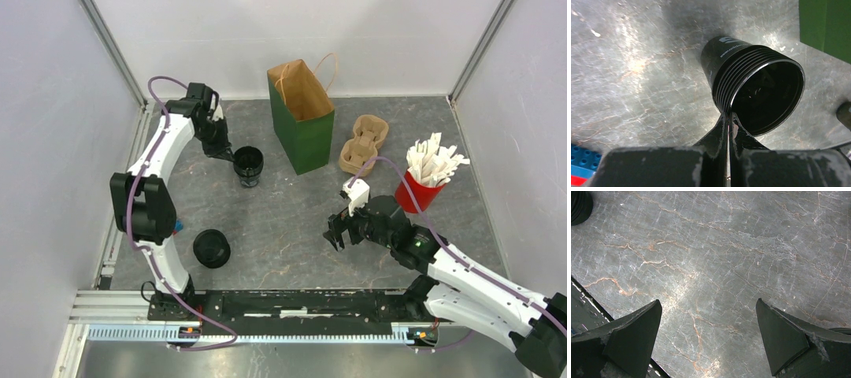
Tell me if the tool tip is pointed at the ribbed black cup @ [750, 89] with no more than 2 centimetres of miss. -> no
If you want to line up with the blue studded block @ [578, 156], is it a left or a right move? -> left
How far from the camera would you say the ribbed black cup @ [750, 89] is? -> 21.1 centimetres
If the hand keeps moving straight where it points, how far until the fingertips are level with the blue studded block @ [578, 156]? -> 0.7 centimetres
